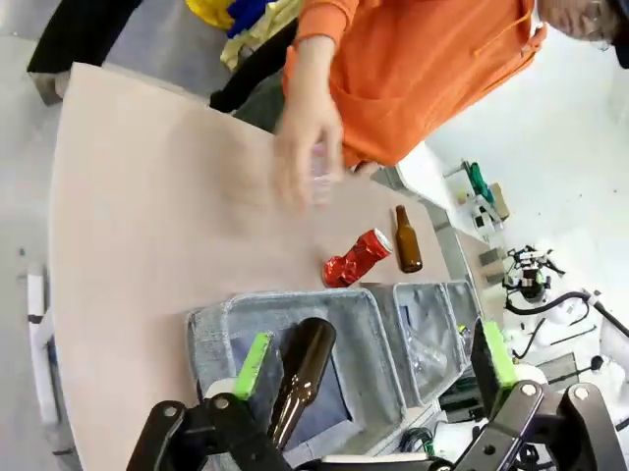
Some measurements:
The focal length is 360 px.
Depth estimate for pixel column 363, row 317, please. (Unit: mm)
roughly 533 mm
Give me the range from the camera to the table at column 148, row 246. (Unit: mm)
roughly 369 mm
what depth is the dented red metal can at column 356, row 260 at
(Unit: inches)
roughly 22.5 in
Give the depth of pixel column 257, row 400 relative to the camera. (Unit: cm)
roughly 10.3 cm
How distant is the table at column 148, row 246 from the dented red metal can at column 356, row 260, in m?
roughly 0.325 m
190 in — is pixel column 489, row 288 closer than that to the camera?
yes
